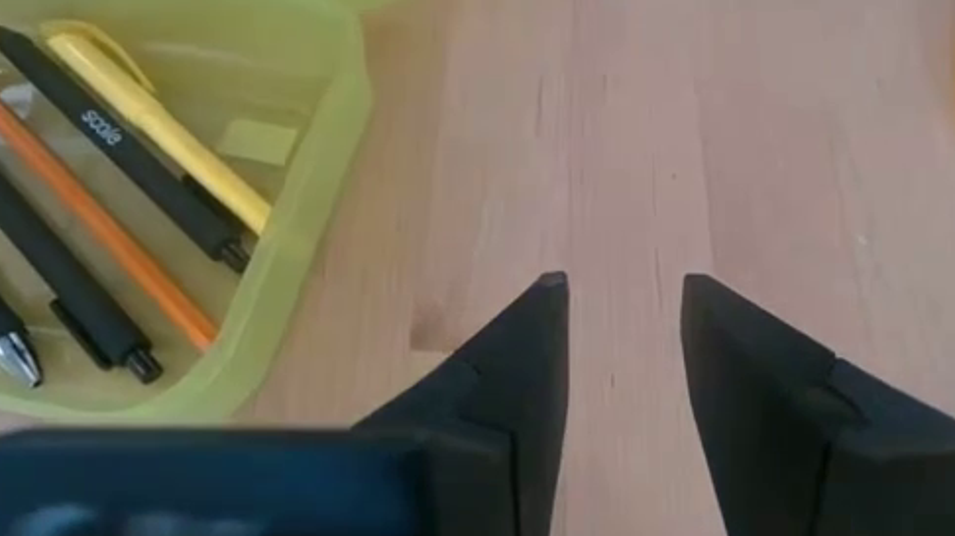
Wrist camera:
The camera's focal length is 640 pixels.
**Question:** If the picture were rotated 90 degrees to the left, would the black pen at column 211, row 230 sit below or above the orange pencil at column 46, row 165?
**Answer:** above

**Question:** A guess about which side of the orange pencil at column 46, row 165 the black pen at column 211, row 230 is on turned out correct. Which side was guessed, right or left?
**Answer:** right

